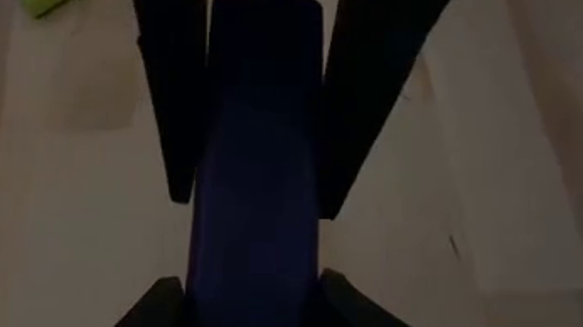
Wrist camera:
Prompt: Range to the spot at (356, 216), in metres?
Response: 0.227

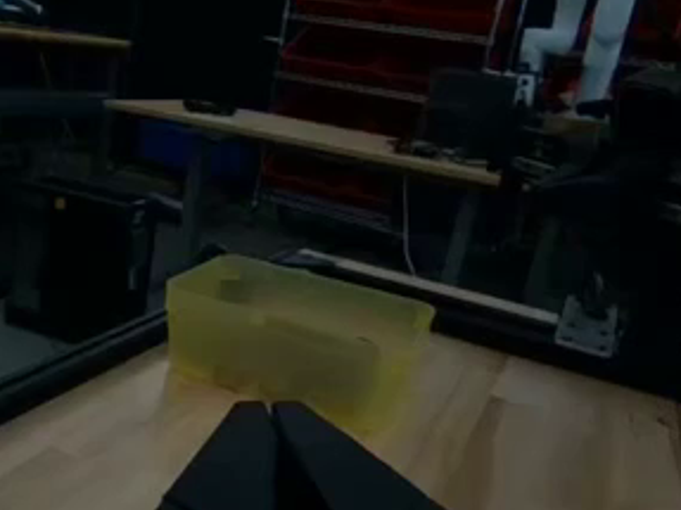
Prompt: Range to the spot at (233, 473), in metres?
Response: 0.079

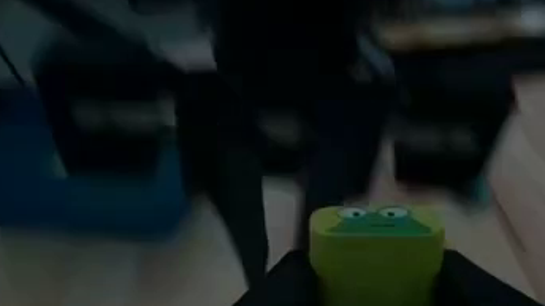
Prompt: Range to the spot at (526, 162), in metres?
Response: 0.432

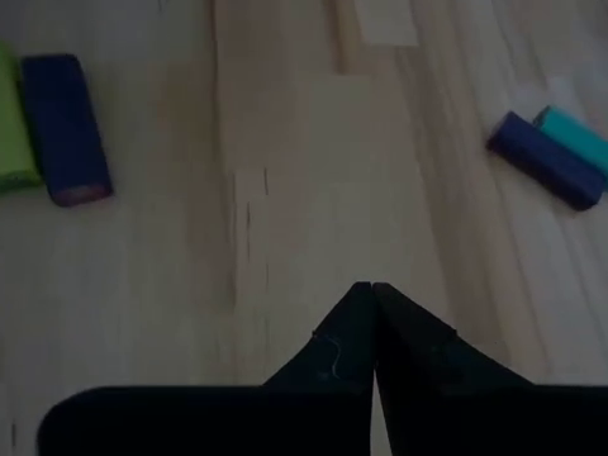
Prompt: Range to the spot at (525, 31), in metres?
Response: 0.301

